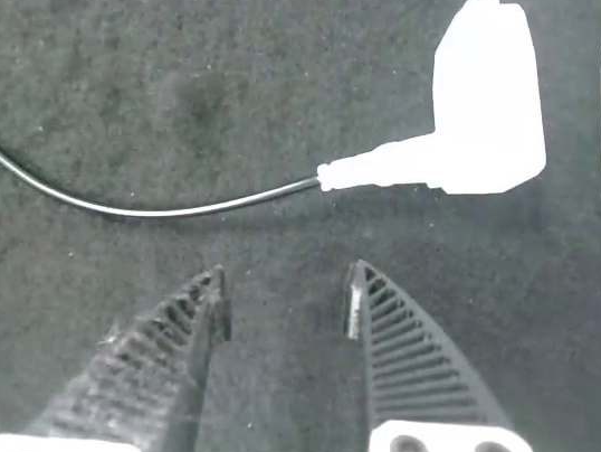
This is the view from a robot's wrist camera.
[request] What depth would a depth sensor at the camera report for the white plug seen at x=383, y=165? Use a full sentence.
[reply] The z-distance from the camera to the white plug seen at x=383, y=165 is 14.5 centimetres.
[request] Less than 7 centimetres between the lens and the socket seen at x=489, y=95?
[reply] No
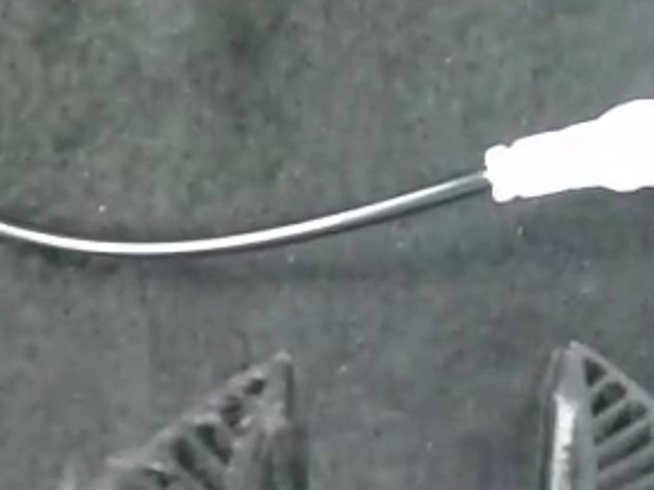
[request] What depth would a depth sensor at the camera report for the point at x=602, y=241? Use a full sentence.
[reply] The z-distance from the camera to the point at x=602, y=241 is 15.5 centimetres.
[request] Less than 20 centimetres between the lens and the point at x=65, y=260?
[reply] Yes
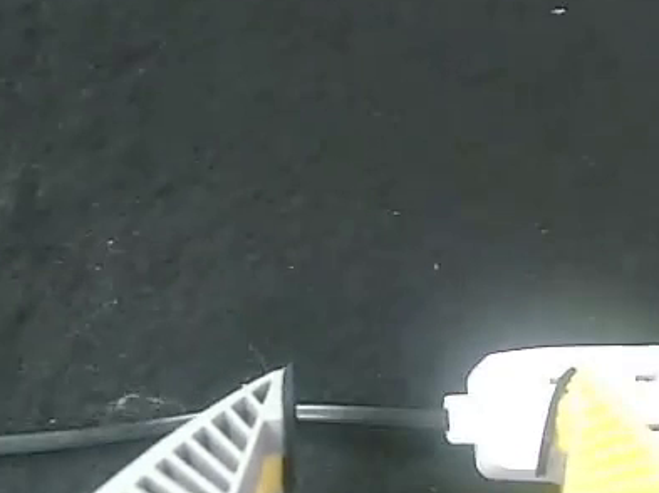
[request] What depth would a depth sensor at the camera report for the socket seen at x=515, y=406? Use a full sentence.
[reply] The z-distance from the camera to the socket seen at x=515, y=406 is 17.9 centimetres.
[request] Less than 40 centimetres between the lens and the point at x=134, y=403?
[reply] Yes
